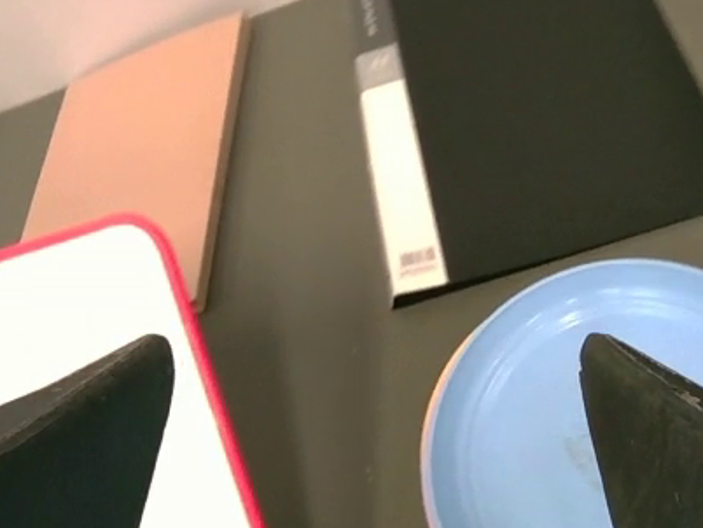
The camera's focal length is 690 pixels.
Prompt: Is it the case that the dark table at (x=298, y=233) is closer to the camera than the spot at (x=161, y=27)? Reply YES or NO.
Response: YES

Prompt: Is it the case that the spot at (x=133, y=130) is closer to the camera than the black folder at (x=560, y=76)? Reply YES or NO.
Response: NO

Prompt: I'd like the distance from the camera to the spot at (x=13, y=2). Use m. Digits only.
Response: 0.673

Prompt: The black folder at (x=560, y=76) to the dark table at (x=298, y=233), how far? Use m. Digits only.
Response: 0.232

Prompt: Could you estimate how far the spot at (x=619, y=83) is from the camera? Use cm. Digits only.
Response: 47.4

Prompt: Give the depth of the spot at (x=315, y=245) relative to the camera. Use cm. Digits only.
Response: 53.0

